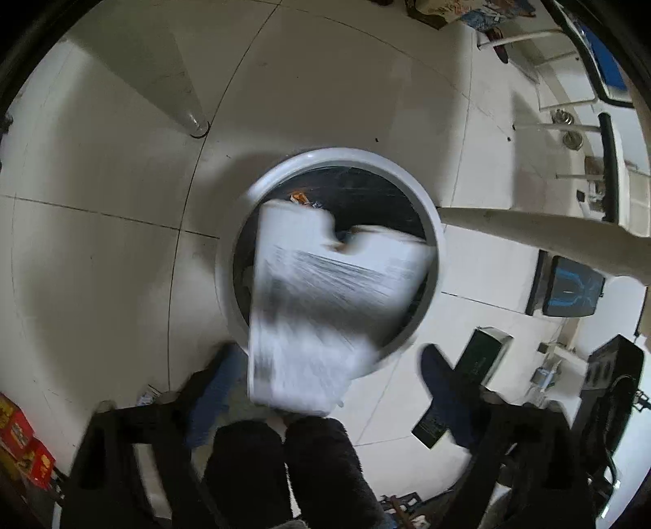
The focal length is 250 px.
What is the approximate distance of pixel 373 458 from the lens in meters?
0.74

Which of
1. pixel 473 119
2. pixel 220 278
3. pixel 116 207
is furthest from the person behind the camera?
pixel 473 119

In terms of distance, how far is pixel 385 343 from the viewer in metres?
0.28

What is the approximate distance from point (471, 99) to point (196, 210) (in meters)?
0.76

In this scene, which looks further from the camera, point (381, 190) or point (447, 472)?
point (447, 472)

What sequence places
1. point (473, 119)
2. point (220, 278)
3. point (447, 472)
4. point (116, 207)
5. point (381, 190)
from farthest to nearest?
point (447, 472), point (473, 119), point (116, 207), point (381, 190), point (220, 278)

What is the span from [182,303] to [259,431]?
279 millimetres

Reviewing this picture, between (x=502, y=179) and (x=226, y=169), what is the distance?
76.0cm

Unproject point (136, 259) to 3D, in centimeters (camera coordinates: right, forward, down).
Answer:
(-35.7, 37.0, -2.8)

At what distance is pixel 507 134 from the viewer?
0.56m

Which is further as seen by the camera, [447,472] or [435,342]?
[447,472]

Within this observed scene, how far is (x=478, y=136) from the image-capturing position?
52.8 centimetres

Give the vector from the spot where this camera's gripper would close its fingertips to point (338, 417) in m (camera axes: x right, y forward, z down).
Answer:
(0.035, 0.481, 0.358)

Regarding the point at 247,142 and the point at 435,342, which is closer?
the point at 247,142

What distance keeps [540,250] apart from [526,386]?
41.11 inches

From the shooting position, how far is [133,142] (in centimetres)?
31.1

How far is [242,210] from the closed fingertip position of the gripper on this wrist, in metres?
0.13

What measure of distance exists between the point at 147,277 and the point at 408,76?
28.17 inches

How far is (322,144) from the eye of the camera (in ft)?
1.40

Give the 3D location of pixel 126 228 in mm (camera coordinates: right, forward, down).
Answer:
(-370, 349, -86)

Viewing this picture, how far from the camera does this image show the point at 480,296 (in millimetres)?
674

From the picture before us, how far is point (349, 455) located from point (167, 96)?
0.58m

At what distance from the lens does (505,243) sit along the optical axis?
661mm

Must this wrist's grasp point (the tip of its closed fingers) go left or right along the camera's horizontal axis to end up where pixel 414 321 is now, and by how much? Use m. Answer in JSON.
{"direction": "right", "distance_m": 0.100}

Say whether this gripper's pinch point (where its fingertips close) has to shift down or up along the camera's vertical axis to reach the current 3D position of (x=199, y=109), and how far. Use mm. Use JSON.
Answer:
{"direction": "up", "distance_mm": 268}

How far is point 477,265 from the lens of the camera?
0.63m

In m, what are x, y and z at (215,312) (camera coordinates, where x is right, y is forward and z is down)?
(-0.213, 0.446, 0.073)
